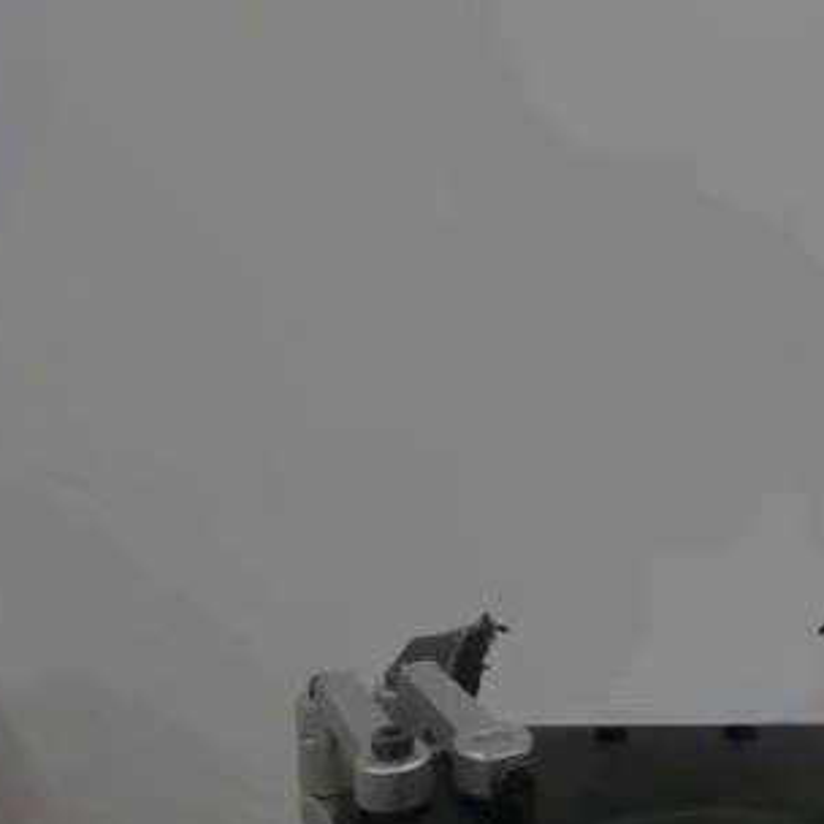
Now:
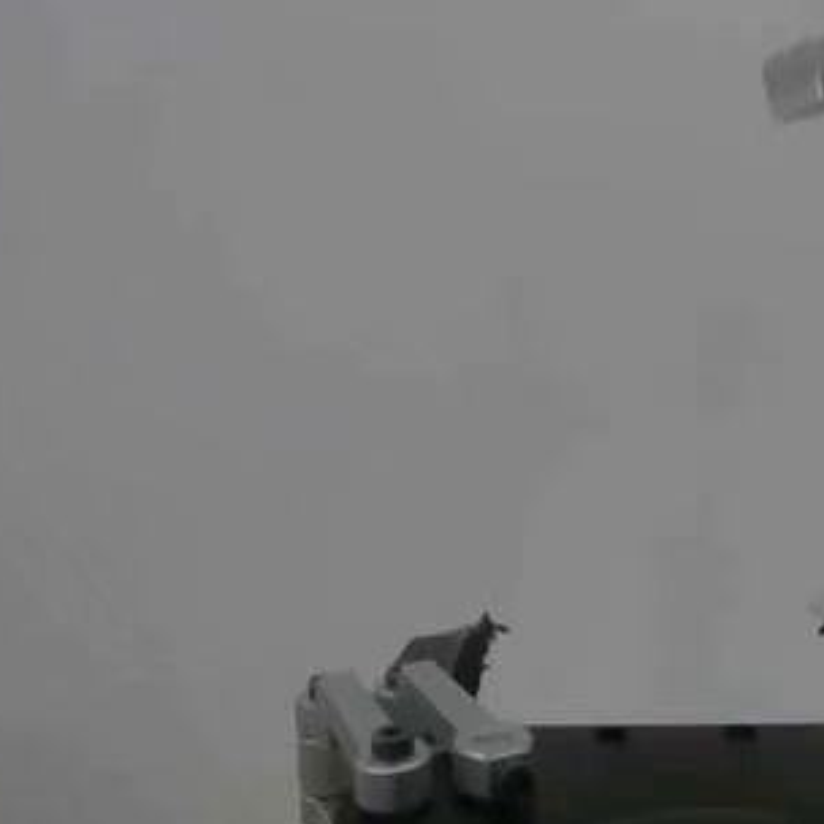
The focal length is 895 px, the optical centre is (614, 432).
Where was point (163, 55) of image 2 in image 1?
[215, 10]
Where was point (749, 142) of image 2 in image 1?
[805, 103]
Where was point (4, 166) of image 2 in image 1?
[58, 123]
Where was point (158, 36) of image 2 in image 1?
out of view
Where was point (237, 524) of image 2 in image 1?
[287, 484]
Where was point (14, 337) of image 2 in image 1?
[69, 294]
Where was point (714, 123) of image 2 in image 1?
[770, 84]
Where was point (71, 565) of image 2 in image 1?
[125, 521]
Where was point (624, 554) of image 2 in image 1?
[670, 520]
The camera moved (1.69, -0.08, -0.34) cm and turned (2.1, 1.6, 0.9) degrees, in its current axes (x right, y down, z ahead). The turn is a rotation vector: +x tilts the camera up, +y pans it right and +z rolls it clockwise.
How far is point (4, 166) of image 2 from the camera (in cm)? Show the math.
Same point in image 1: (58, 123)
Lens distortion: too large to triangulate
Depth ~ 58.2 cm
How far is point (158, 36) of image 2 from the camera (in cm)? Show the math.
Same point in image 1: out of view, so can't triangulate
Depth ~ 59.0 cm
